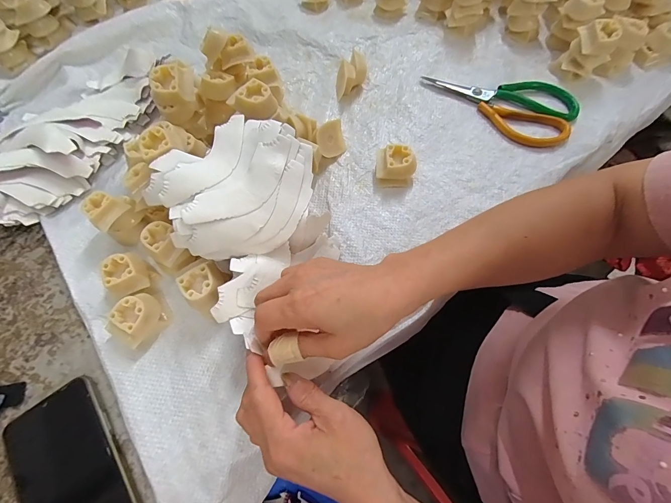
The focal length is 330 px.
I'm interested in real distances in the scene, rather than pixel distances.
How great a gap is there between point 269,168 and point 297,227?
0.059 metres

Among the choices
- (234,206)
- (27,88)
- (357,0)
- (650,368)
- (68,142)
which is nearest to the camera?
(650,368)

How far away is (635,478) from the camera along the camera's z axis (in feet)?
0.555

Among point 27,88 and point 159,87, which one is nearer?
point 159,87

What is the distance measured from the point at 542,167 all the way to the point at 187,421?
1.507 ft

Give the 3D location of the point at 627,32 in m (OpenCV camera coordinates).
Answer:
(0.376, -0.282, 0.422)

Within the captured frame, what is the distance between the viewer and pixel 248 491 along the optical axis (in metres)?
0.282

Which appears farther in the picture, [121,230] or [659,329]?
[121,230]

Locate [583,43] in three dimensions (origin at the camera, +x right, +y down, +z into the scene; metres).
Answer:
(0.307, -0.258, 0.406)

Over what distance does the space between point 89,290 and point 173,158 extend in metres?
0.169

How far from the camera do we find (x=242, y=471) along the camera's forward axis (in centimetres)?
27.7

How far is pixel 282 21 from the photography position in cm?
51.6

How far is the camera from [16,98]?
0.465 m

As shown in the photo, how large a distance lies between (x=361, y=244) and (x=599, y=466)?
244 mm

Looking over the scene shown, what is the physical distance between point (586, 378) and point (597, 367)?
1.3 centimetres

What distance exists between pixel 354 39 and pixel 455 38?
0.507 feet

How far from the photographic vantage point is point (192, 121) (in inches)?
14.76

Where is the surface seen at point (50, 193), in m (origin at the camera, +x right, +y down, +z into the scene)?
(-0.326, -0.066, 0.375)

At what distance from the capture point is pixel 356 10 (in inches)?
21.14

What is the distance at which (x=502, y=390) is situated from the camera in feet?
1.133

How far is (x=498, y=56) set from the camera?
0.473m

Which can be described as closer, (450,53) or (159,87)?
(159,87)

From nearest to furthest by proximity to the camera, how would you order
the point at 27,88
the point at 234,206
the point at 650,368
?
the point at 650,368, the point at 234,206, the point at 27,88
